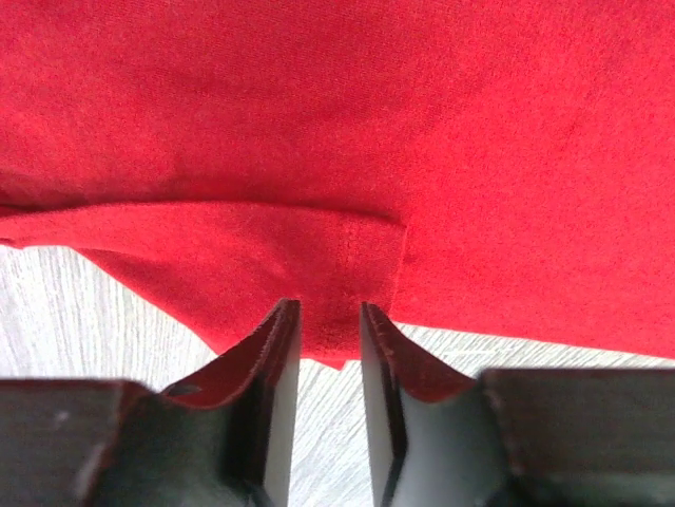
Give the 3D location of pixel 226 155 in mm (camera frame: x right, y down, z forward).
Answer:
(-41, -37, 151)

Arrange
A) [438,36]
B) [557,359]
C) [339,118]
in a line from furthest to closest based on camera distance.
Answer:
[557,359]
[339,118]
[438,36]

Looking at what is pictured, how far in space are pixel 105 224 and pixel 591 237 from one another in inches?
7.39

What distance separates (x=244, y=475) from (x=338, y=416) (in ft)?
0.710

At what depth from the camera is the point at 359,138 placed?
0.457ft

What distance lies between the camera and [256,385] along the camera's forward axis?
0.239ft

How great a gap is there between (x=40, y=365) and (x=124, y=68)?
249 mm

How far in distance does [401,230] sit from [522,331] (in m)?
0.078

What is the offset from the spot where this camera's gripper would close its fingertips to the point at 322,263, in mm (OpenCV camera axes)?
(-3, -15, 16)

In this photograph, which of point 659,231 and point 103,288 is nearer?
point 659,231

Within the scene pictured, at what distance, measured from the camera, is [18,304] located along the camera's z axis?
0.243 metres

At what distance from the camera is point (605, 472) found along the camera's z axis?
0.030 meters

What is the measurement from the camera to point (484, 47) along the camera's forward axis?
4.54 inches

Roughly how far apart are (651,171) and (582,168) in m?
0.020

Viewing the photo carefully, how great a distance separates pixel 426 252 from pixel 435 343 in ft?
0.205

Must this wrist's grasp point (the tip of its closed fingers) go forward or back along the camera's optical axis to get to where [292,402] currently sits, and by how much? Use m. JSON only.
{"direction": "back", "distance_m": 0.031}

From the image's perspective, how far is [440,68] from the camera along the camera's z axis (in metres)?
0.121

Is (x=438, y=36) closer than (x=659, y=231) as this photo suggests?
Yes

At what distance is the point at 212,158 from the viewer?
153 mm

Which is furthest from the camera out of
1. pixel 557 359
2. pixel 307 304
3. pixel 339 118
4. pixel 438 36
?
pixel 557 359

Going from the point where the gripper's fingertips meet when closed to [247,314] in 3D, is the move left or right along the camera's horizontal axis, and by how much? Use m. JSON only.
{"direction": "left", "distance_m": 0.037}

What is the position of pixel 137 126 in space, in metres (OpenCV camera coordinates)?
(-0.073, -0.047, 0.149)

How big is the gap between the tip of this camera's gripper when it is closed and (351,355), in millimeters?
42

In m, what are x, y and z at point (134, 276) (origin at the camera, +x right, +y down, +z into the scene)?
(-0.094, 0.009, 0.191)

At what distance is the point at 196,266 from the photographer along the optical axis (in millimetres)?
183

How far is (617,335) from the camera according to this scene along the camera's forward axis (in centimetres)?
17.8
